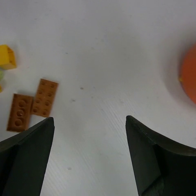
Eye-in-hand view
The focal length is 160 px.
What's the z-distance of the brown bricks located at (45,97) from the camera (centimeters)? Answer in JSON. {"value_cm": 27.5}
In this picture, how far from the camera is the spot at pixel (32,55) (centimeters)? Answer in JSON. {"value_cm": 28.6}
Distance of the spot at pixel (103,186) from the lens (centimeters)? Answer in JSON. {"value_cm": 28.5}
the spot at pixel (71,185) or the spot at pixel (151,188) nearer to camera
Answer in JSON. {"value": "spot at pixel (151,188)"}
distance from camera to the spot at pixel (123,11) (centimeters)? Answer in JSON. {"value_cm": 31.5}
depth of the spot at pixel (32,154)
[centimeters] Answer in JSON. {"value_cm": 9.7}
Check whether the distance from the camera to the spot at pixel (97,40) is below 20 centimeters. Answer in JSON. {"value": false}
